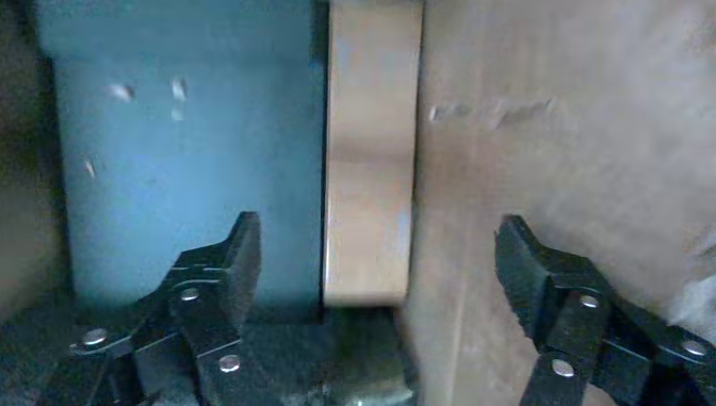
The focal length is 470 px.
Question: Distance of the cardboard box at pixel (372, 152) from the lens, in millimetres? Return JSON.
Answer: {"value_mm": 265}

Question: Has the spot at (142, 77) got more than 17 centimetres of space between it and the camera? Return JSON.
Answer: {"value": true}

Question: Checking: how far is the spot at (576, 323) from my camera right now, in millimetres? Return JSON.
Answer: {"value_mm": 100}

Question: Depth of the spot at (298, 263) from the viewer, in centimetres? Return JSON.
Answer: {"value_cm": 31.0}

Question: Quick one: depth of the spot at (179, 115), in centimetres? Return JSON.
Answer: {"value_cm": 28.2}

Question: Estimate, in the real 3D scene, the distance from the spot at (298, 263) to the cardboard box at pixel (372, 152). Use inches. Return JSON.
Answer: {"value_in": 3.7}

